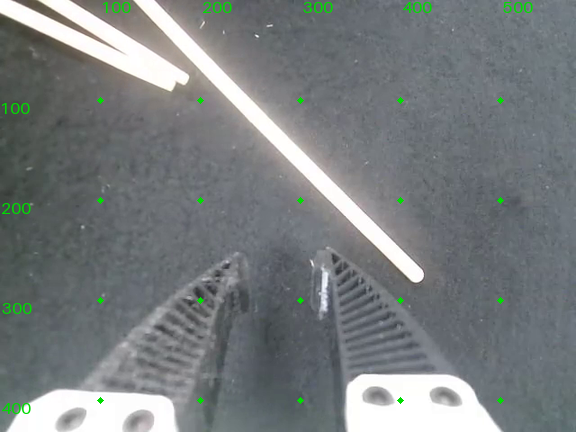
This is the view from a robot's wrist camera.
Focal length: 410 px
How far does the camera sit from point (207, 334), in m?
about 0.096 m
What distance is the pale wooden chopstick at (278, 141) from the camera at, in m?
about 0.161 m
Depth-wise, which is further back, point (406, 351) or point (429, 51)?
point (429, 51)
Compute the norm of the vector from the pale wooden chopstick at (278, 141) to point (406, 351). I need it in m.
about 0.096 m
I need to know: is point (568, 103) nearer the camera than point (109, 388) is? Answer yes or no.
no
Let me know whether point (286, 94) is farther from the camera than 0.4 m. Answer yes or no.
no
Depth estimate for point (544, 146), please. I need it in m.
about 0.182 m
